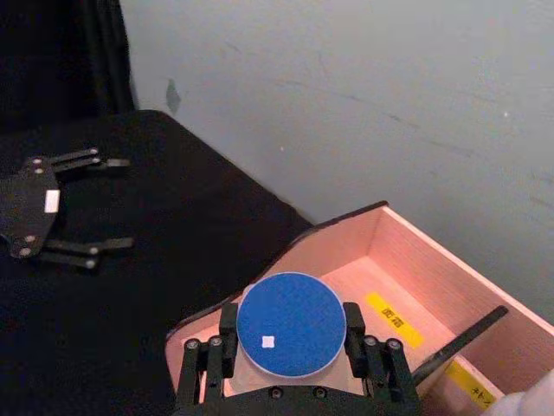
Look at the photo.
* **closer to camera (the spot at pixel (x=225, y=286) vs the spot at pixel (x=518, y=162)):** The spot at pixel (x=518, y=162)
* **the spot at pixel (x=168, y=107) z distance from camera:** 0.725 m
* **the spot at pixel (x=193, y=289) depth estimate:** 0.367 m
* **depth reading for the spot at pixel (x=463, y=339):** 0.186 m
* **real distance the spot at pixel (x=225, y=286) to the spot at pixel (x=518, y=162):** 0.291 m
* **camera depth of the spot at pixel (x=177, y=35):** 0.587 m
* **3D dist the spot at pixel (x=177, y=35) to the spot at pixel (x=140, y=378):** 0.538 m
* **distance from camera to the spot at pixel (x=140, y=378):** 0.288 m
